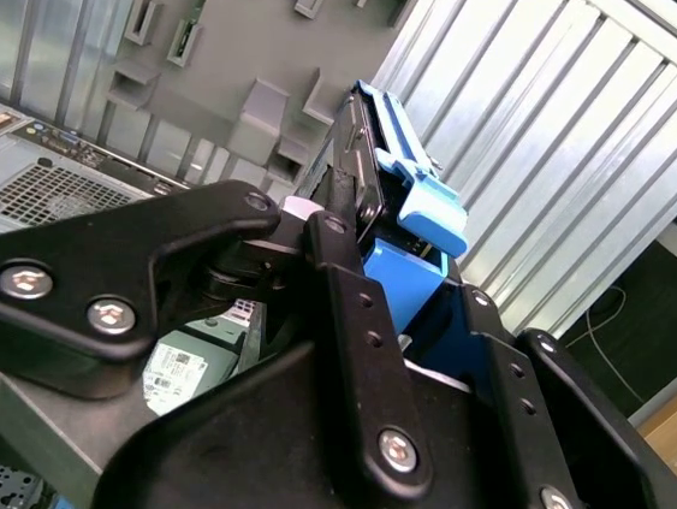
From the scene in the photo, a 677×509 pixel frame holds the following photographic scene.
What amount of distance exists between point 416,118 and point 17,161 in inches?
13.47

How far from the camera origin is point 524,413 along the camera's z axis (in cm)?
8.4

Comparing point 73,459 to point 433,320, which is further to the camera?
point 433,320

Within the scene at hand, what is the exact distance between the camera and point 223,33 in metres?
0.404

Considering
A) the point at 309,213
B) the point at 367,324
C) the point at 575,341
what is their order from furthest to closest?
the point at 575,341, the point at 309,213, the point at 367,324

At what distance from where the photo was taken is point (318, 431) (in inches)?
2.73

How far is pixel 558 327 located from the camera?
1.930 ft

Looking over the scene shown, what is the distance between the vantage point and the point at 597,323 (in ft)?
5.281

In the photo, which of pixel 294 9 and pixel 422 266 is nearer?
pixel 422 266

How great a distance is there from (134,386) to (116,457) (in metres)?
0.013

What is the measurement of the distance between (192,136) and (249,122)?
0.171 m

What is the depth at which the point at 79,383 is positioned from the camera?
6.5 cm

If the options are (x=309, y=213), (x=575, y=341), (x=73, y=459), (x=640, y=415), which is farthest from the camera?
(x=575, y=341)

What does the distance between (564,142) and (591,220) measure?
101 millimetres

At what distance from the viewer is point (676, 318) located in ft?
5.295

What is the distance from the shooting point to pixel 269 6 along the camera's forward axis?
15.56 inches

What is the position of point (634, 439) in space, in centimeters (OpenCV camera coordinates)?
(6.0, 3.7, 9.5)

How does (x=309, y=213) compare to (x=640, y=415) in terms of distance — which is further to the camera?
(x=640, y=415)

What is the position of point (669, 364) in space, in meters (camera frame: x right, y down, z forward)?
(1.207, 0.399, 1.711)

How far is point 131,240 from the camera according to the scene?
82mm

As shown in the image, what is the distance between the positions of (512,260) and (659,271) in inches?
51.37

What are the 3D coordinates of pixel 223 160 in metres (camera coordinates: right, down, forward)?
(-0.113, -0.092, 0.468)
